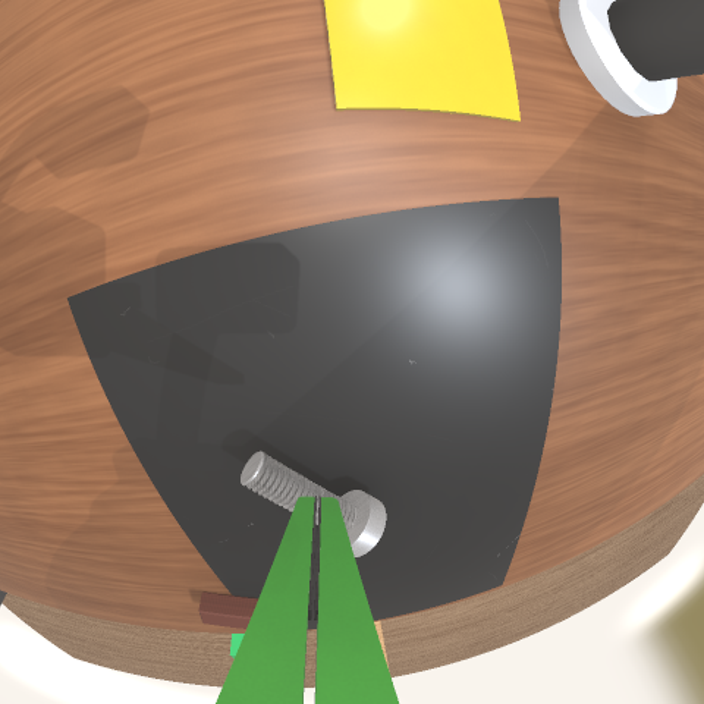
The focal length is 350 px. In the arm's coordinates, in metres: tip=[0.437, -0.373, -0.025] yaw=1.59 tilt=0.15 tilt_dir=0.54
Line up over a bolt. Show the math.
Bolt: at (292, 486)
Spot straight below the gripper: (311, 398)
Offset right in the picture ≈ -0.010 m
Offset up in the picture ≈ -0.035 m
Picture right, in the arm's axes = (cos(yaw), sin(yaw)) = (cos(1.59), sin(1.59)) = (-0.019, 1.000)
Picture up, in the arm's axes = (-sin(yaw), cos(yaw)) = (-1.000, -0.019)
Move = offset right × picture right + offset up × picture up = -0.010 × (-0.019, 1.000) + (-0.035) × (-1.000, -0.019) = (0.035, -0.009) m
Goal = tip + move = (0.437, -0.373) + (0.035, -0.009) = (0.472, -0.382) m
Distance to move = √(0.035² + (-0.009)²) = 0.036 m
Lined up before the move (within 0.02 m)? 0.036 ≥ 0.02, so no
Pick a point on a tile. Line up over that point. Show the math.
Tile: at (421, 56)
Spot straight below the gripper: (311, 398)
Offset right in the picture ≈ 0.042 m
Offset up in the picture ≈ 0.162 m
Picture right, in the arm's axes = (cos(yaw), sin(yaw)) = (cos(1.59), sin(1.59)) = (-0.019, 1.000)
Picture up, in the arm's axes = (-sin(yaw), cos(yaw)) = (-1.000, -0.019)
Move = offset right × picture right + offset up × picture up = 0.042 × (-0.019, 1.000) + 0.162 × (-1.000, -0.019) = (-0.163, 0.039) m
Goal = tip + move = (0.437, -0.373) + (-0.163, 0.039) = (0.274, -0.334) m
Distance to move = √((-0.163)² + 0.039²) = 0.168 m
Lined up before the move (within 0.02 m)? 0.168 ≥ 0.02, so no
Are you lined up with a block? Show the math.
Block: at (226, 610)
Spot straight below the gripper: (311, 398)
Offset right in the picture ≈ -0.069 m
Offset up in the picture ≈ -0.200 m
Picture right, in the arm's axes = (cos(yaw), sin(yaw)) = (cos(1.59), sin(1.59)) = (-0.019, 1.000)
Picture up, in the arm's axes = (-sin(yaw), cos(yaw)) = (-1.000, -0.019)
Move = offset right × picture right + offset up × picture up = -0.069 × (-0.019, 1.000) + (-0.200) × (-1.000, -0.019) = (0.201, -0.065) m
Goal = tip + move = (0.437, -0.373) + (0.201, -0.065) = (0.638, -0.438) m
Distance to move = √(0.201² + (-0.065)²) = 0.211 m
Lined up (within 0.02 m)? 0.211 ≥ 0.02, so no
